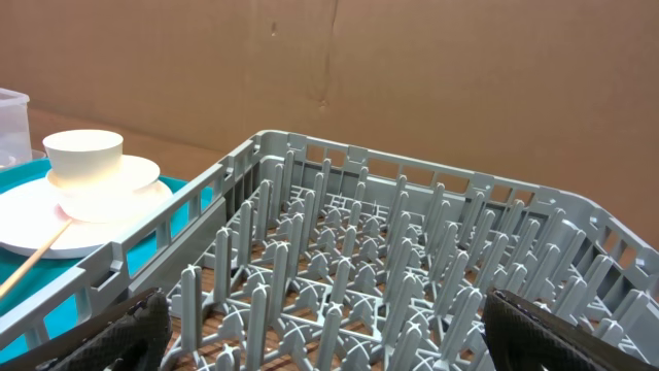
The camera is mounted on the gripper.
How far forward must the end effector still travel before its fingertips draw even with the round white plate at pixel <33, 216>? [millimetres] 235 millimetres
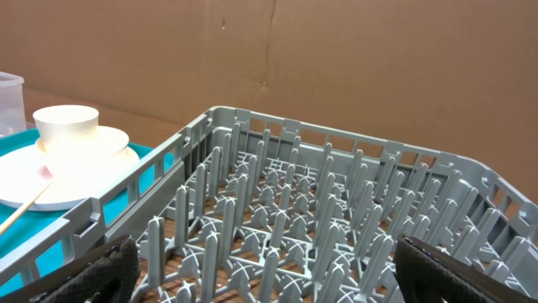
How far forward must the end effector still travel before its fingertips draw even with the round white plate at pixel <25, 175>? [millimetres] 234 millimetres
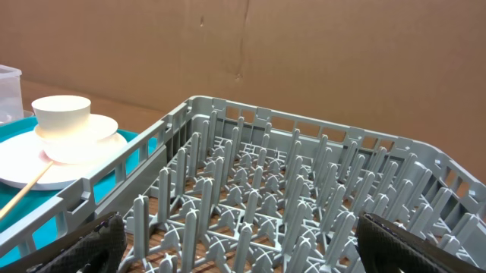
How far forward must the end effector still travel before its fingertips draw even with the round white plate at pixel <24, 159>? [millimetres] 235 millimetres
